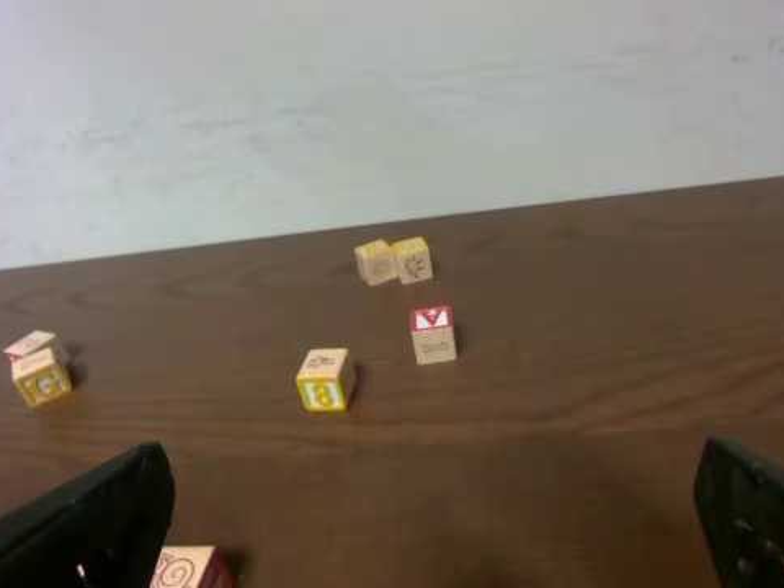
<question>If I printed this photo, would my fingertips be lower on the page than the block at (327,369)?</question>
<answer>Yes.</answer>
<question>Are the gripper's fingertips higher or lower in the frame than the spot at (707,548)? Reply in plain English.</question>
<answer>In the frame, the gripper's fingertips appear higher than the spot at (707,548).</answer>
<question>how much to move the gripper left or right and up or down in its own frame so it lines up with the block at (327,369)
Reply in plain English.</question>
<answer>Move the gripper 6 cm left and 12 cm down.</answer>
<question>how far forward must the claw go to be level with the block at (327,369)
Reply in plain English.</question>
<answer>23 cm along the approach axis.</answer>
